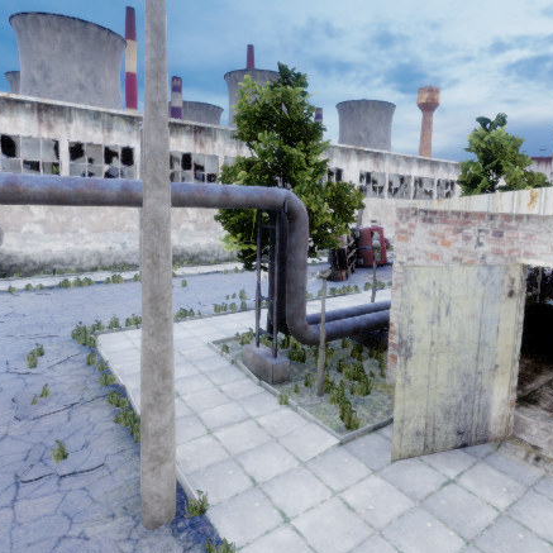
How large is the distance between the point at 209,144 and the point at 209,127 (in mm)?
1246

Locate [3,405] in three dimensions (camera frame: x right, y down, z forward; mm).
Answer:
(-6332, 2959, 10744)

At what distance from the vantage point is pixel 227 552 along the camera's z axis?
599 centimetres

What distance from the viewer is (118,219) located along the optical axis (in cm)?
2728

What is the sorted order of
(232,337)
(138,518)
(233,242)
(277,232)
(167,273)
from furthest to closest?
(232,337) → (233,242) → (277,232) → (138,518) → (167,273)

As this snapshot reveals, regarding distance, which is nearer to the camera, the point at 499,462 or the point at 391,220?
the point at 499,462

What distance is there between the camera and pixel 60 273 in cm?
2600

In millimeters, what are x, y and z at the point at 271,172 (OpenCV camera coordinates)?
(-93, -3222, 12266)

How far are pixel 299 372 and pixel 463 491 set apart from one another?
5.76m

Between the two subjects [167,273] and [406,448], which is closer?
[167,273]

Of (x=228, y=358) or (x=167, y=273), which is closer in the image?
(x=167, y=273)

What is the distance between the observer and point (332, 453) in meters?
8.50

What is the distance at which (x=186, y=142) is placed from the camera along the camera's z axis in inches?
1122

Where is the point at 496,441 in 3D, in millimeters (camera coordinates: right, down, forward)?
(4760, 3501, 8493)

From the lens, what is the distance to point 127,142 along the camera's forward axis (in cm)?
2660

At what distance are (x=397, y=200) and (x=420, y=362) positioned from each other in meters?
36.0

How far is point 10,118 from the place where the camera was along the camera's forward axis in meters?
23.4

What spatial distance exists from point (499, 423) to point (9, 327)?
1662cm

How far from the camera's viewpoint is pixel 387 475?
7.81 metres

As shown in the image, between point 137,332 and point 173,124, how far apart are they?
17.3 meters

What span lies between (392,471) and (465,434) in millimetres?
1756

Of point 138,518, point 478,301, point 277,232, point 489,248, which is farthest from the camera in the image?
point 277,232

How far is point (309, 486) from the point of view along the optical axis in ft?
25.0
